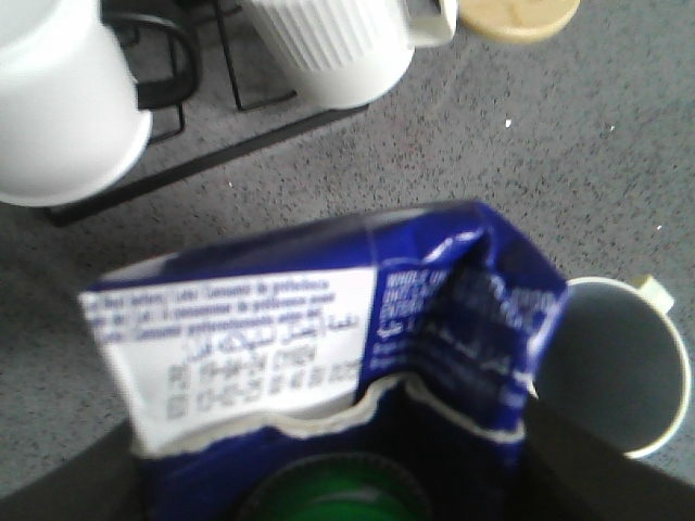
### the depth at the surface at x=72, y=143 (millimeters)? No need to be exact. Number only.
237

### Report the depth value at the surface at x=226, y=424. [millimeters] No need to be exact. Number only.
68

### Compared with the surface at x=603, y=71, is the surface at x=318, y=193 farther from the camera? Write 1 for yes and 0 for no.
0

### how far away is the surface at x=388, y=110 from the camera in this shot
[millimeters] No need to be exact. Number only.
399

### Which is the more faraway one, the surface at x=351, y=111 or the surface at x=63, y=106?
surface at x=351, y=111

### Length of the straight line joining the surface at x=72, y=143 and the surface at x=226, y=424 (millimeters)? No need to be exact. Number only.
210

